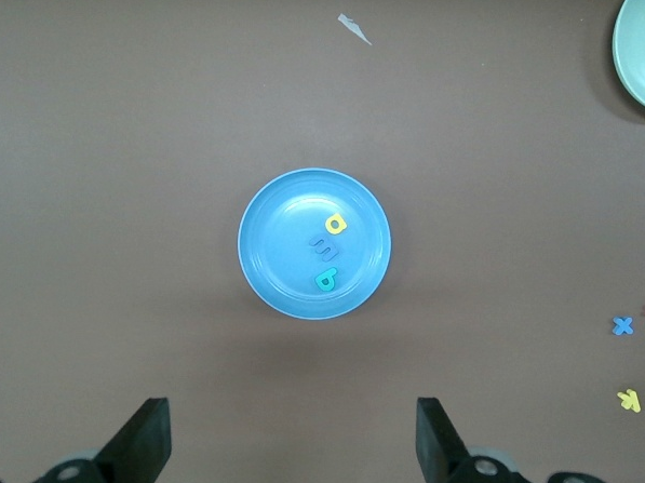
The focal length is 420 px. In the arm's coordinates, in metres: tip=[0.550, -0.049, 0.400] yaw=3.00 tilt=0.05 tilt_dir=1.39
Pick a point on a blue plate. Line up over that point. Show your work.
Blue plate: at (280, 245)
Where the gripper would land: (314, 253)
Error right in the image ≈ -0.044 m
Error up in the image ≈ 0.011 m
Image right, in the arm's axes = (cos(yaw), sin(yaw)) = (cos(3.00), sin(3.00)) = (-0.990, 0.141)
Image up, in the arm's axes = (-sin(yaw), cos(yaw)) = (-0.141, -0.990)
Move = error right * image right + error up * image up = -0.044 * (-0.990, 0.141) + 0.011 * (-0.141, -0.990) = (0.042, -0.017) m
Goal = tip + move = (0.550, -0.049) + (0.042, -0.017) = (0.592, -0.066) m
Length of the move = sqrt(0.042^2 + (-0.017)^2) = 0.045 m
Lined up to begin with (within 0.02 m)? 0.045 >= 0.02, so no
